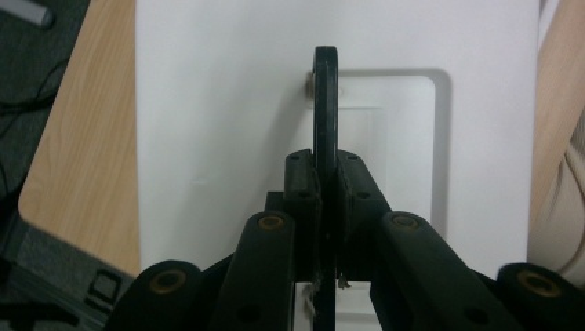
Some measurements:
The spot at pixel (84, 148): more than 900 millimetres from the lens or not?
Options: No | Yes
No
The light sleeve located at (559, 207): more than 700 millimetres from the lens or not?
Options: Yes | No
No
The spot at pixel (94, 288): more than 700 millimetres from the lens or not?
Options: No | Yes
Yes
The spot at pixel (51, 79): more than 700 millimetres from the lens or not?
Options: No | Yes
Yes
